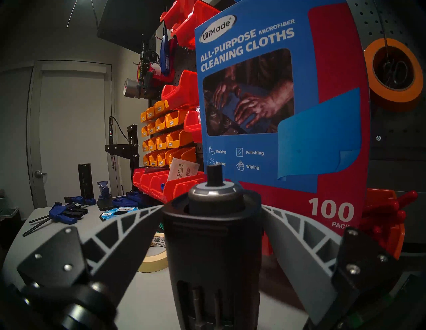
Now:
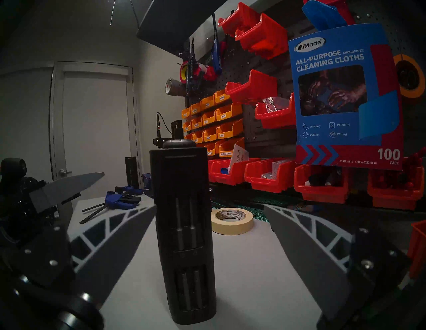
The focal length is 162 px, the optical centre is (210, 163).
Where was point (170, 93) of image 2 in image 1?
[126, 95]
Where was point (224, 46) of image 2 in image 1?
[173, 43]
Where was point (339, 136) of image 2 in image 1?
[249, 170]
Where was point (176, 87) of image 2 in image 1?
[134, 88]
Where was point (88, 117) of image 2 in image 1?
[64, 117]
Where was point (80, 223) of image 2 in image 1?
[23, 235]
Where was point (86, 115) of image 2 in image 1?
[62, 114]
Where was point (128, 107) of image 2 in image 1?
[105, 106]
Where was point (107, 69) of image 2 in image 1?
[84, 67]
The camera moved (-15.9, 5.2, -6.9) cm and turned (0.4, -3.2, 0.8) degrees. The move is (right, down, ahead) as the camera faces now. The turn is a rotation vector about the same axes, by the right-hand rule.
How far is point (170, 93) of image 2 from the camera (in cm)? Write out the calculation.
In image 1: (126, 95)
Lens distortion: too large to triangulate
Estimated depth ≈ 86.9 cm
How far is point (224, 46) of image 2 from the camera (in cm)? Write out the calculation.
In image 1: (173, 43)
Lens distortion: too large to triangulate
Estimated depth ≈ 59.5 cm
